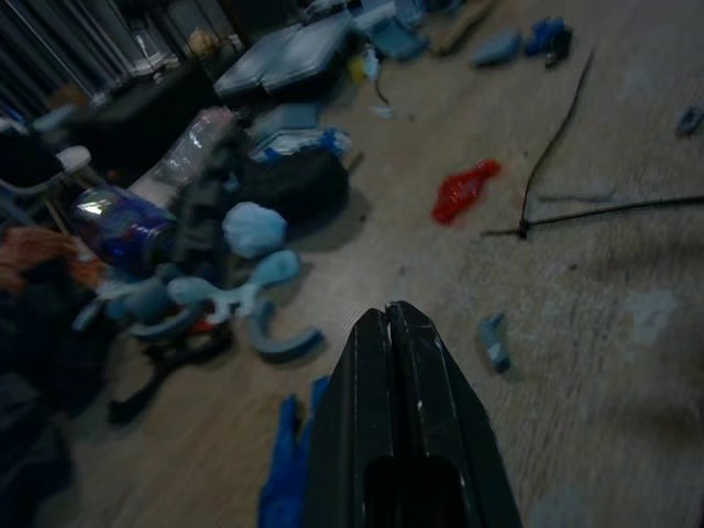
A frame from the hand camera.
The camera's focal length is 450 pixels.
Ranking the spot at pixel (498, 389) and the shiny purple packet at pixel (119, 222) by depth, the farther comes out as the shiny purple packet at pixel (119, 222).
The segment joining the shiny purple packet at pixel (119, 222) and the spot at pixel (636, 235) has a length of 37.7 centimeters.
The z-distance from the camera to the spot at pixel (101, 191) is 40.6 centimeters.
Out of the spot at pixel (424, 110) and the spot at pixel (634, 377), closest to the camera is the spot at pixel (634, 377).
